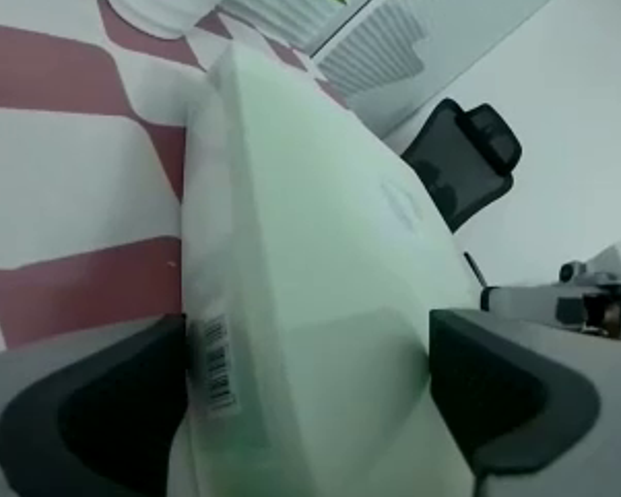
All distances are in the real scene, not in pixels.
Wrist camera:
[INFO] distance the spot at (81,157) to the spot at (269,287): 0.11 m
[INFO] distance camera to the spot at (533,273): 1.59 m
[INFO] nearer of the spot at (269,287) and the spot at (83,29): The spot at (269,287)
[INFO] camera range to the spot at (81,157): 0.12 m
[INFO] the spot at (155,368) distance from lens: 0.07 m
